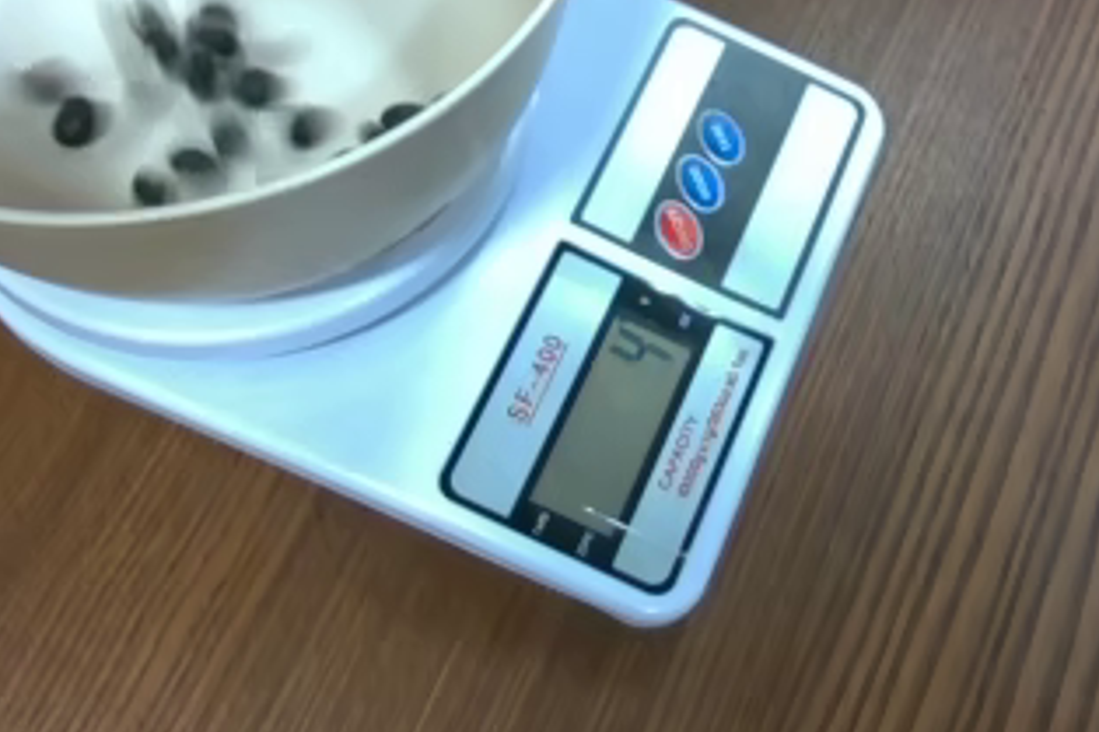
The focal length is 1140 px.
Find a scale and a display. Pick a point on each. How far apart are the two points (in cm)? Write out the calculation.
Scale: at (516, 383), depth ≈ 25.6 cm
Display: at (586, 481), depth ≈ 25.2 cm
Offset across the image ≈ 2.7 cm
Depth offset = 25.6 − 25.2 = 0.4 cm
Distance = √(offset across the image² + depth offset²) = √(2.7² + 0.4²) = 2.7 cm
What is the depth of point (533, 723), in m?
0.252
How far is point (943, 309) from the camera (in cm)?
29.2
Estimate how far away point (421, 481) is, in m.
0.248
